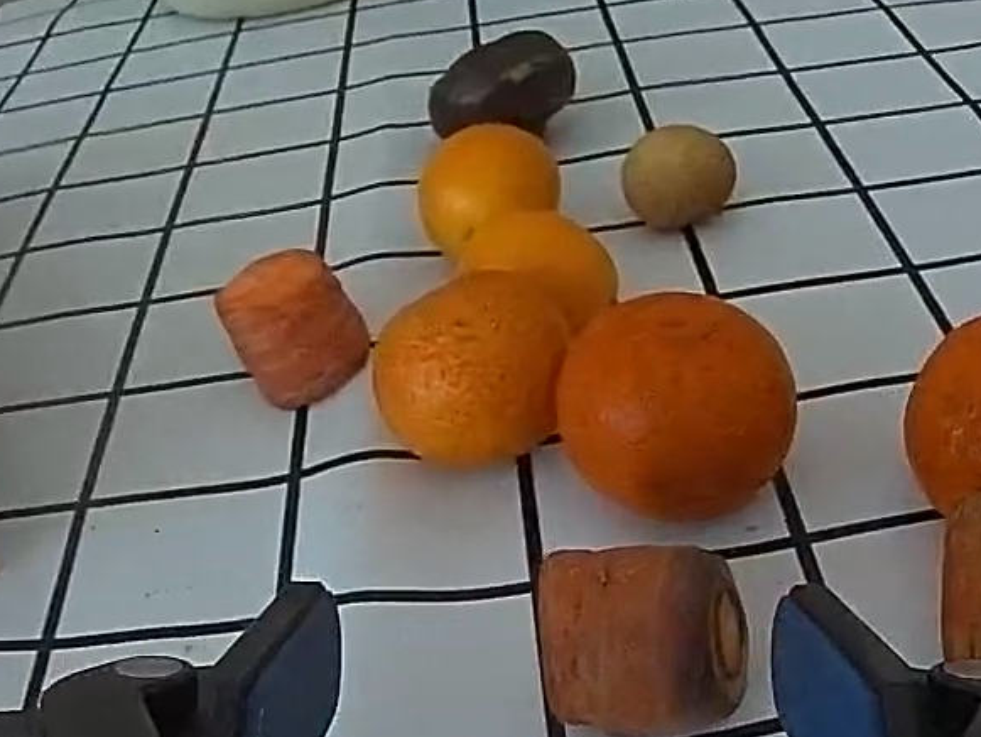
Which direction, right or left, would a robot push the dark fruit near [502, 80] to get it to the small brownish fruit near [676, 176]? right
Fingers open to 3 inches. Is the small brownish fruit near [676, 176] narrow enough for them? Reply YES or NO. YES
